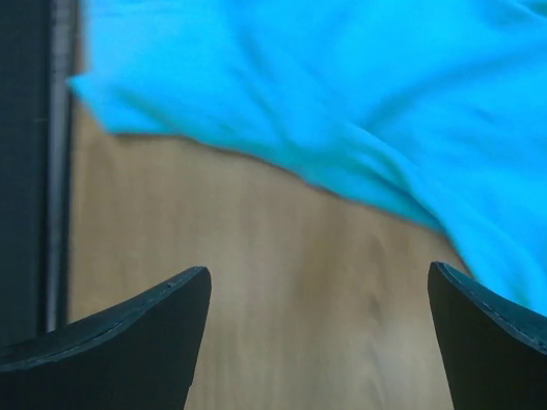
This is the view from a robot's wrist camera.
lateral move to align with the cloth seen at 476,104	9.2cm to the right
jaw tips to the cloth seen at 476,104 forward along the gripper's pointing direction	12.8cm
